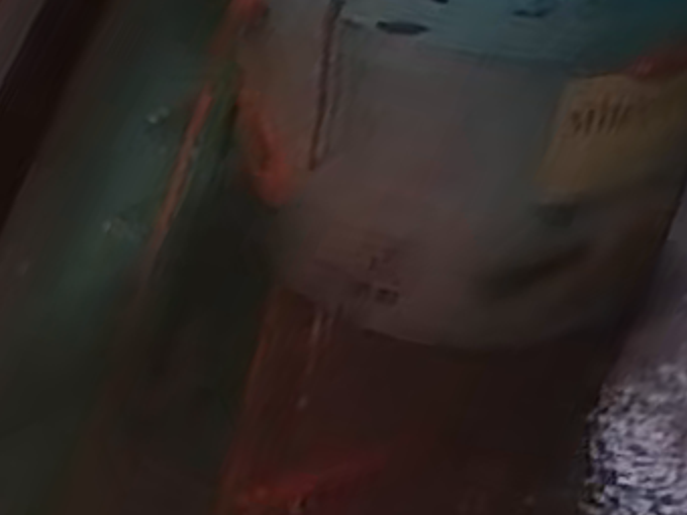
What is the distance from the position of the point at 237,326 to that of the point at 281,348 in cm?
1.7

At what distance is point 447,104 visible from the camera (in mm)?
437

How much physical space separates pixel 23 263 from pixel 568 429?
0.667 ft

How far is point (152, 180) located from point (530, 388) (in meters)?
0.173

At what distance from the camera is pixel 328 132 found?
46.3cm

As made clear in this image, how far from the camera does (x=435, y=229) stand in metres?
0.481

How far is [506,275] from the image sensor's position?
496 millimetres

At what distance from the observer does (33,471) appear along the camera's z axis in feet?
1.516

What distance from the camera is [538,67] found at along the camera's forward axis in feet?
1.400

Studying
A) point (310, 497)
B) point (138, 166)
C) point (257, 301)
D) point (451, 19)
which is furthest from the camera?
point (138, 166)

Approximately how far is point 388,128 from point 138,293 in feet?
0.394

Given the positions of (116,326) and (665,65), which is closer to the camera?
(665,65)

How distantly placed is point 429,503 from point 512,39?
144 mm

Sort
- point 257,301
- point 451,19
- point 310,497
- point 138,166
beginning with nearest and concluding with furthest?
1. point 451,19
2. point 310,497
3. point 257,301
4. point 138,166

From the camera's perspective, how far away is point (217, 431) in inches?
18.67

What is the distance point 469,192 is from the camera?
1.531 ft

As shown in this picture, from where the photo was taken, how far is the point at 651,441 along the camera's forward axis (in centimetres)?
49.1

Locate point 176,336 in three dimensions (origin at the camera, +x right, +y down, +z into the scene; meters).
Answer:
(-0.055, 0.026, 0.501)

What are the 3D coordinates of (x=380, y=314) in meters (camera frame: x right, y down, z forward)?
(0.013, 0.019, 0.514)

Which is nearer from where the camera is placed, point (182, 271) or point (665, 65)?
point (665, 65)

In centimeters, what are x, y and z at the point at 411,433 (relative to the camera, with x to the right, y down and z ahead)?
(2.1, 5.6, 48.4)

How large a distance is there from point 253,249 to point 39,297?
77 mm

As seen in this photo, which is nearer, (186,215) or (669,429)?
(669,429)
